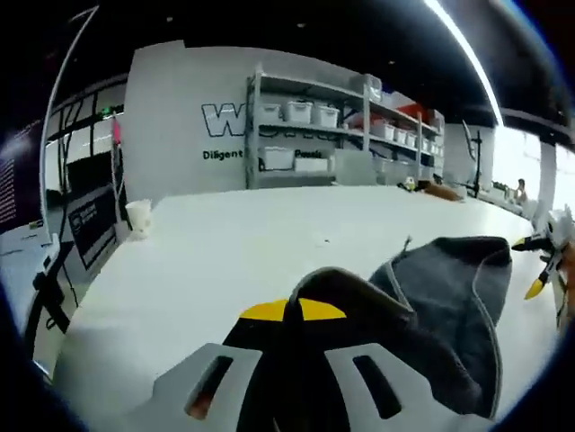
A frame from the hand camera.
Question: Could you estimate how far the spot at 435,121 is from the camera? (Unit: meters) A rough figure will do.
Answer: Its depth is about 3.30 meters.

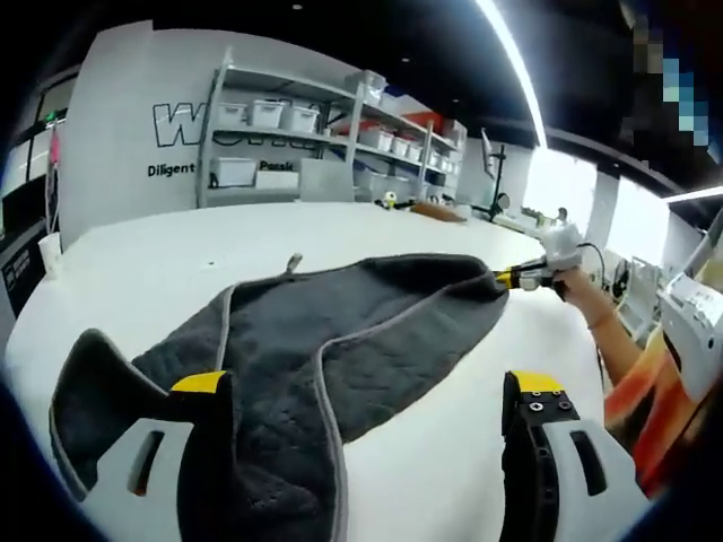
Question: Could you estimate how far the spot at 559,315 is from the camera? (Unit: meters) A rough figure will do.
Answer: Its depth is about 0.37 meters.

